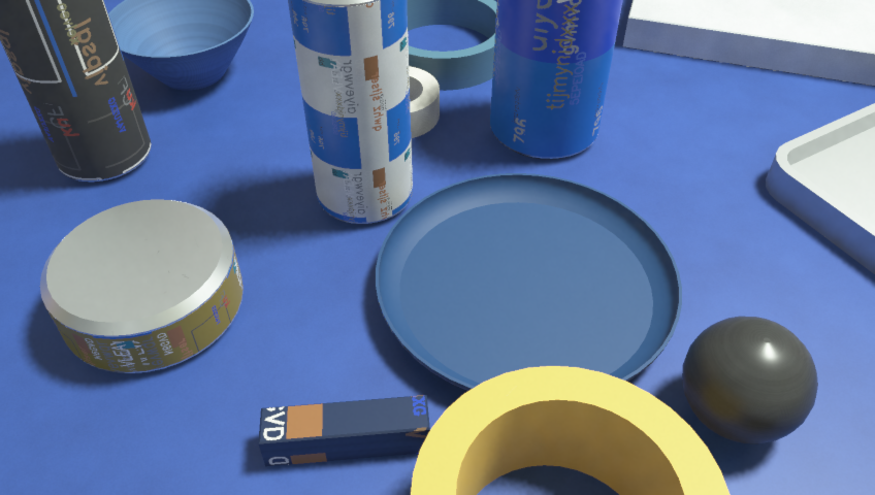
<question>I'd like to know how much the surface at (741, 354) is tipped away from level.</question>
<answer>25°</answer>
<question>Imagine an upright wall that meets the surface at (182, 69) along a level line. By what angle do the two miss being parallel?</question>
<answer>32°</answer>
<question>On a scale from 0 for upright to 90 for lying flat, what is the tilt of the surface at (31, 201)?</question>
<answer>90°</answer>
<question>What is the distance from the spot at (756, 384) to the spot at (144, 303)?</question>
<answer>10 inches</answer>
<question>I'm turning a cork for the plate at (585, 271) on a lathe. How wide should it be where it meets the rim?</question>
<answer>6 inches</answer>
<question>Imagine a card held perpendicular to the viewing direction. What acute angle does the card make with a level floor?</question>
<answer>44°</answer>
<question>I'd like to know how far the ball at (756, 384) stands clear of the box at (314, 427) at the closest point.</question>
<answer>4 inches</answer>
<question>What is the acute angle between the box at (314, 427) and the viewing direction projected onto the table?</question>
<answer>85°</answer>
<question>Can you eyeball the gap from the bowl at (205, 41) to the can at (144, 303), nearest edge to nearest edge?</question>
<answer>5 inches</answer>
